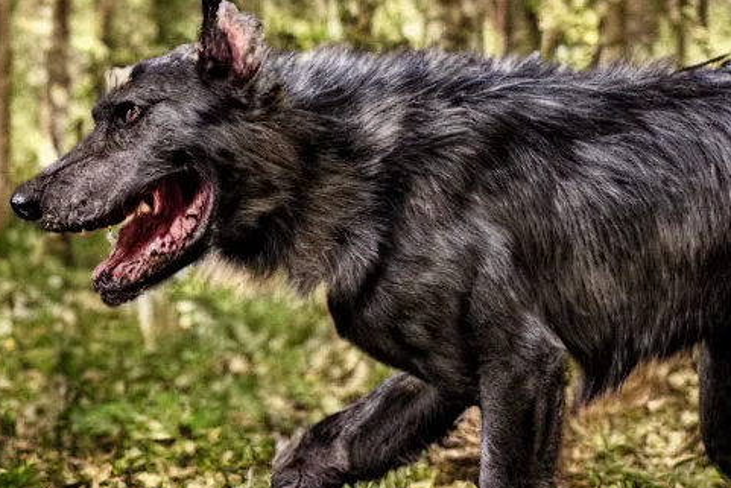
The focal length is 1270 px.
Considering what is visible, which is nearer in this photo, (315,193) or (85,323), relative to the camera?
(315,193)

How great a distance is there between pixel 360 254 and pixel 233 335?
487cm

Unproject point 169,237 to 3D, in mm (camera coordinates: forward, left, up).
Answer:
(4525, 692, 21)

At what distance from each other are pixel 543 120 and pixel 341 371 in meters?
3.87

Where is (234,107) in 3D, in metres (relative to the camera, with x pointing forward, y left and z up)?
(4.54, 0.46, 0.49)

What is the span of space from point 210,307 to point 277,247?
5.05 metres

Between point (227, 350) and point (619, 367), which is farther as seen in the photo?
point (227, 350)

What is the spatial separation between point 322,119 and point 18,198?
1.10m

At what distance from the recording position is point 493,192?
14.6 feet

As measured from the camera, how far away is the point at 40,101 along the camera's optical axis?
1251 centimetres

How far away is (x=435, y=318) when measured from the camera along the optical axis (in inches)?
168

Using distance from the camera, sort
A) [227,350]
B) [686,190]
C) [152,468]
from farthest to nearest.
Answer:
[227,350] → [152,468] → [686,190]

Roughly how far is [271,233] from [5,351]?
14.5 feet

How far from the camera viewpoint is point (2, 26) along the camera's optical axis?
1226 centimetres

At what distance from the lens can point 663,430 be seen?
645 cm

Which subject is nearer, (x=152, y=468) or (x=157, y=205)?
(x=157, y=205)

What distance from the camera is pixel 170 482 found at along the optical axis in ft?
20.0

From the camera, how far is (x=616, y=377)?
15.1ft

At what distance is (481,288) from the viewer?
4.30 meters

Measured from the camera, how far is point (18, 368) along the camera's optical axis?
808 cm

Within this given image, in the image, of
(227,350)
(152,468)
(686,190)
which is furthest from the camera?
(227,350)

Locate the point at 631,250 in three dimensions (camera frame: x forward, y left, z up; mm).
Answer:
(4451, -938, -21)

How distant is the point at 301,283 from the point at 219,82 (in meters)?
0.78
